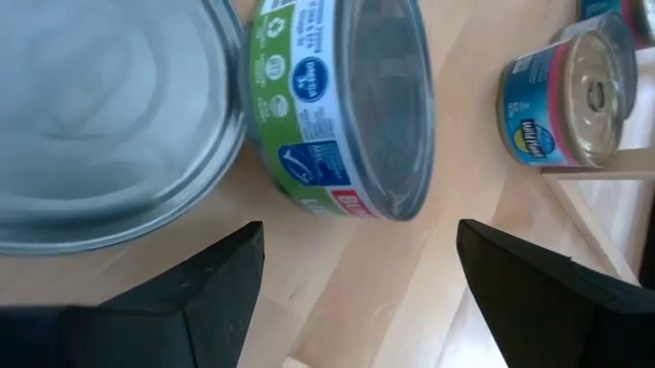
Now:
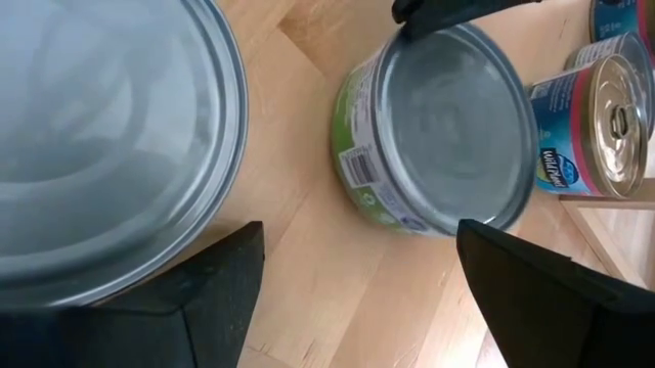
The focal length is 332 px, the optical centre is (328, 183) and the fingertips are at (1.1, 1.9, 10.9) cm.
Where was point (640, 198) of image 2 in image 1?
[616, 168]
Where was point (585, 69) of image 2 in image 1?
[563, 43]
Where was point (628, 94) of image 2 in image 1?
[606, 69]
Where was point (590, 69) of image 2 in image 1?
[567, 43]
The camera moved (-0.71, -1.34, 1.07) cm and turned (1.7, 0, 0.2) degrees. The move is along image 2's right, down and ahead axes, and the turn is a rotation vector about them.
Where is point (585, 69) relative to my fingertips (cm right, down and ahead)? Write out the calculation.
Match in image 1: (563, 43)
Lens distortion: small
With the camera's turn undone = (563, 43) rotated by (-1.7, 0, -0.2) degrees = (560, 54)
Parallax in x = 560 - 585 = -25 px
Pixels from centre = 560 - 328 = 232 px
Depth = (focal length × move right - pixels from centre × move ahead) / parallax = (332 × (-0.71) - 232 × 1.07) / (-25) = (-235.72 - 248.24) / (-25) = -483.96 / (-25) = 19.4 cm
Right of the camera ≈ 15.3 cm
Down from the camera ≈ -6.8 cm
From the fingertips = (right, down, depth) - fingertips = (15.3, -6.8, 19.4) - (1.1, 1.9, 10.9) = (14.2, -8.7, 8.5) cm
Between the fingers? no
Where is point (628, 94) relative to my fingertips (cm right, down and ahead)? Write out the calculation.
Match in image 1: (606, 69)
Lens distortion: small
With the camera's turn undone = (606, 69) rotated by (-1.7, 0, -0.2) degrees = (603, 79)
Parallax in x = 603 - 628 = -25 px
Pixels from centre = 603 - 328 = 275 px
Depth = (focal length × move right - pixels from centre × move ahead) / parallax = (332 × (-0.71) - 275 × 1.07) / (-25) = (-235.72 - 294.25) / (-25) = -529.97 / (-25) = 21.2 cm
Right of the camera ≈ 19.5 cm
Down from the camera ≈ -5.8 cm
From the fingertips = (right, down, depth) - fingertips = (19.5, -5.8, 21.2) - (1.1, 1.9, 10.9) = (18.4, -7.7, 10.3) cm
Between the fingers? no
